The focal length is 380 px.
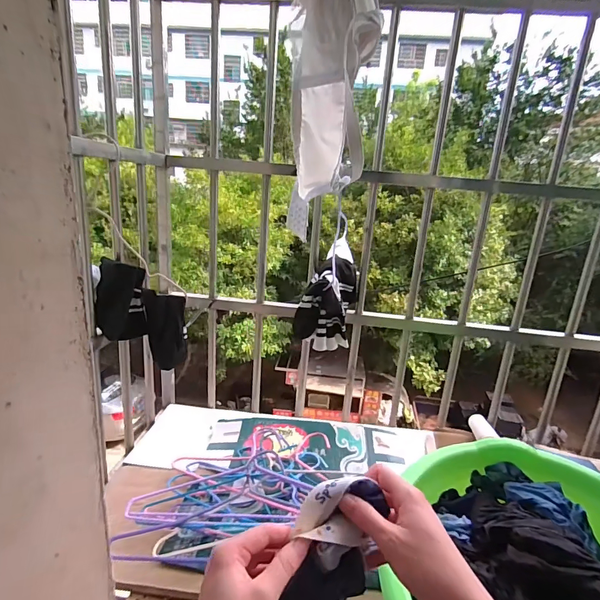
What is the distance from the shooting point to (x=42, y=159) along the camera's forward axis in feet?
1.064

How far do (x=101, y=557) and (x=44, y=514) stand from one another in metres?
0.158

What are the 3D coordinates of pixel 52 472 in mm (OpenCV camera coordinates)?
(-243, 169, 377)

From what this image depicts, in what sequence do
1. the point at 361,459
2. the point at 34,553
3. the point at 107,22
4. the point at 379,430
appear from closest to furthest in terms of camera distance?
the point at 34,553 < the point at 107,22 < the point at 361,459 < the point at 379,430

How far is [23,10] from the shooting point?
29.1 cm

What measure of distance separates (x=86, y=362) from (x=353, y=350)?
614 mm

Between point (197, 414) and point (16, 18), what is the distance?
0.822 metres

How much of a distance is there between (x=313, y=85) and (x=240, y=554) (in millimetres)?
555

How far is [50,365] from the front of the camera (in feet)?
1.192

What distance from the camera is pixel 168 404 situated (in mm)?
980

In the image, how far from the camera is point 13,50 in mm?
287

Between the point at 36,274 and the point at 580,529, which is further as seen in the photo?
the point at 580,529

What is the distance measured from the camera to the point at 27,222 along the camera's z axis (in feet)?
1.046

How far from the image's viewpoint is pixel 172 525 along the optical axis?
61.9 cm

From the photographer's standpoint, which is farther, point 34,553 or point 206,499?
point 206,499

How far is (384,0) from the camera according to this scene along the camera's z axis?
0.721 m

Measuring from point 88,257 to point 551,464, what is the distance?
2.574ft

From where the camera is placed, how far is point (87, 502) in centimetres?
43.8

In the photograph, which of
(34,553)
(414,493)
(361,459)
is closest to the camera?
(414,493)

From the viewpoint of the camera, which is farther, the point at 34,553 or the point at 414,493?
the point at 34,553

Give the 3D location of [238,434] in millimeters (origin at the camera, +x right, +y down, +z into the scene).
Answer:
(-136, 301, 855)

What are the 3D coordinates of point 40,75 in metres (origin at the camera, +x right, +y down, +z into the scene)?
(-0.212, -0.184, 0.314)

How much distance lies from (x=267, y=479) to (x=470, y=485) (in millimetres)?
345
